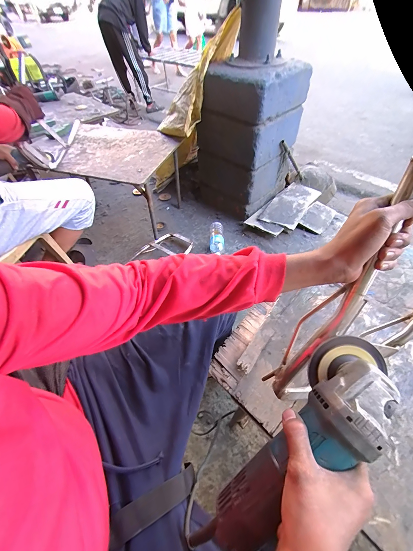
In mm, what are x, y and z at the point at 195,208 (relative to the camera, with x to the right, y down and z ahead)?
(-77, -455, 1590)

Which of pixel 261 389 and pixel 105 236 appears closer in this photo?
pixel 261 389

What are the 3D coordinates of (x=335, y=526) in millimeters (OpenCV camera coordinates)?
(108, 212, 198)

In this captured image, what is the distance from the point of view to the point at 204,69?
106.3cm

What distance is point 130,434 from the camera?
0.355 metres

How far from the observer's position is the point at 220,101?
110.5 cm

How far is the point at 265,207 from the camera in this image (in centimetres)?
141.0

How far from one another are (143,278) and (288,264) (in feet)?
0.582

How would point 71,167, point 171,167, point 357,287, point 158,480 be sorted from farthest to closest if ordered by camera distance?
point 171,167 → point 71,167 → point 158,480 → point 357,287

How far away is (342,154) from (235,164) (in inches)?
49.69

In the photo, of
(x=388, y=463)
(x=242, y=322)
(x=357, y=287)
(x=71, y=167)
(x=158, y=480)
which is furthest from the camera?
(x=71, y=167)

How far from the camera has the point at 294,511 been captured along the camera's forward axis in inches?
8.04

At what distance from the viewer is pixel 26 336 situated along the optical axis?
0.185 metres

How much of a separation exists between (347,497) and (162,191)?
1.804m

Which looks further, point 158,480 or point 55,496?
point 158,480

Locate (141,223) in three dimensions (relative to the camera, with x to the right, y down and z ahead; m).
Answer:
(-0.413, -0.329, 1.496)

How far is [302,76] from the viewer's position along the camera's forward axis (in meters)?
1.052

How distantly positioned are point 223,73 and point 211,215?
2.269ft

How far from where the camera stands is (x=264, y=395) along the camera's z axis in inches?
19.00

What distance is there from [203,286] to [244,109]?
1.144 metres

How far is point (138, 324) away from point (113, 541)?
25.9cm

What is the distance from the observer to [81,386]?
37.8 cm

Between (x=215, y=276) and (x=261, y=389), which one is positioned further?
(x=261, y=389)
